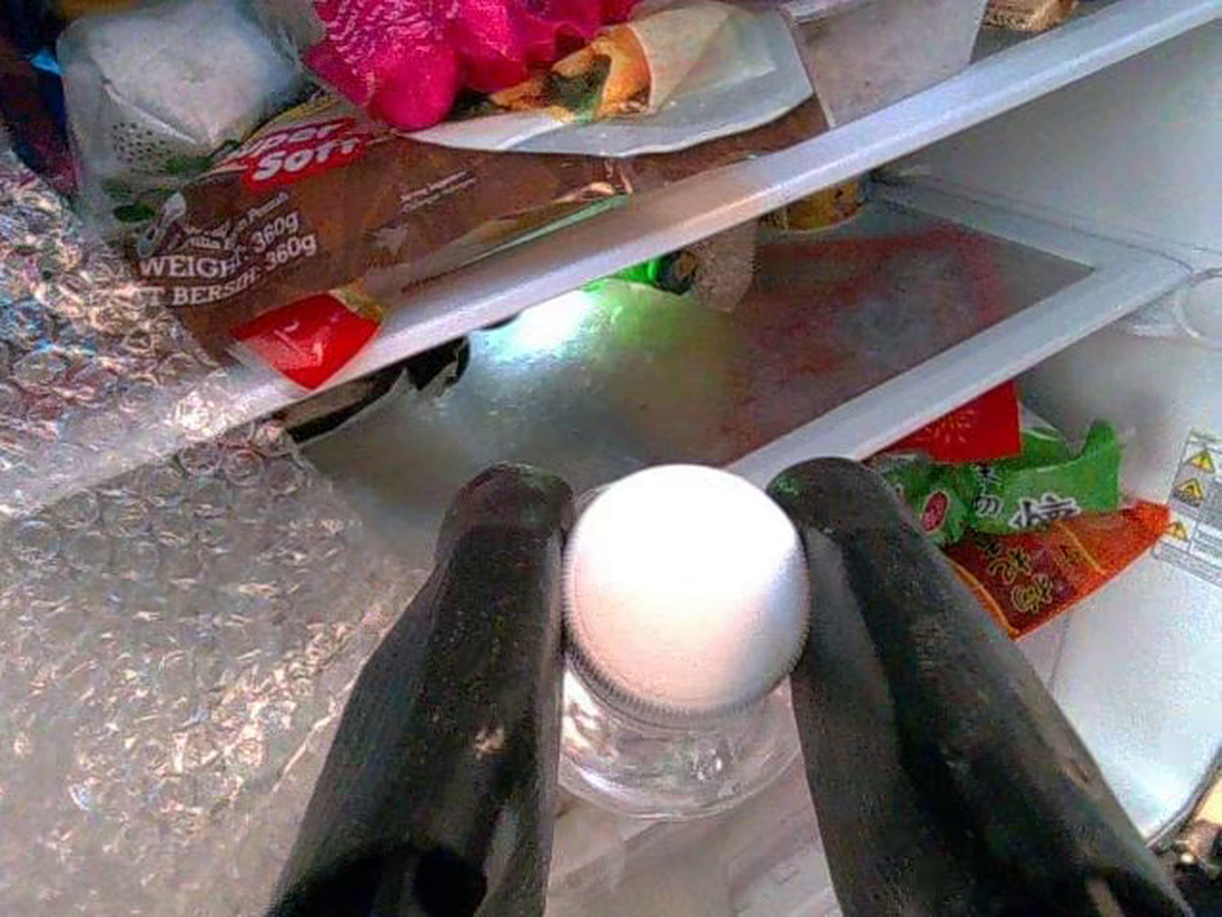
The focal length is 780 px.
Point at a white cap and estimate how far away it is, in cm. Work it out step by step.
Pixel: (684, 564)
Opposite edges: (679, 468), (692, 717)
Apparent size = √((692 - 679)² + (717 - 468)²) = 249 px
Actual size ≈ 2.7 cm
Distance = focal length · actual size / apparent size = 780 · 2.7 / 249 = 8.5 cm
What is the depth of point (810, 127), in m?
0.21
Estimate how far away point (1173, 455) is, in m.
0.50
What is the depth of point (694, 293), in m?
0.54
